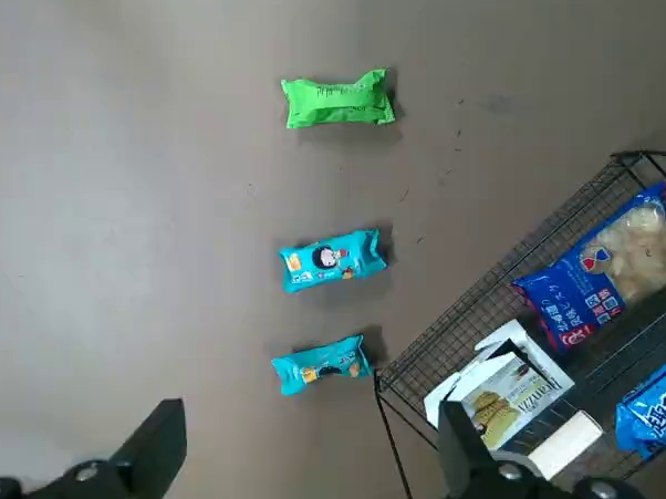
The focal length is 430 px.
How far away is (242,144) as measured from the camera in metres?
0.531

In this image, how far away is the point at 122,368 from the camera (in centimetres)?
59.4

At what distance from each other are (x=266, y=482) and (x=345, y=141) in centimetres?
48.3

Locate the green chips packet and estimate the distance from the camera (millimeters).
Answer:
(339, 100), 467 millimeters

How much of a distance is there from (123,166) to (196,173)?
96 millimetres

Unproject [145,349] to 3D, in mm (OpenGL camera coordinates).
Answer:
(-257, -137, -586)

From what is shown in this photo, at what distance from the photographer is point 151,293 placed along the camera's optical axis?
0.573m

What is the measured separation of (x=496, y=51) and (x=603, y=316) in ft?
1.073

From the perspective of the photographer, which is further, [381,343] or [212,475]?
[212,475]

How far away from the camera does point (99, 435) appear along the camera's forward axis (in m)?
0.614

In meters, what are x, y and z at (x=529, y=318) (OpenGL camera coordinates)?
(0.245, -0.085, -0.527)

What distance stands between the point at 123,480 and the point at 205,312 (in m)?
0.486

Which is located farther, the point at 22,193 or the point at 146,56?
the point at 22,193

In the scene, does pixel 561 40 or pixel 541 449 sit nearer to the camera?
pixel 541 449

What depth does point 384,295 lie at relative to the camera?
0.546 meters

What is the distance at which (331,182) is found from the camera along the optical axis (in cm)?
52.9

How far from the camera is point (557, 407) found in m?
0.538

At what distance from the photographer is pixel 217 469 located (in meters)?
0.606
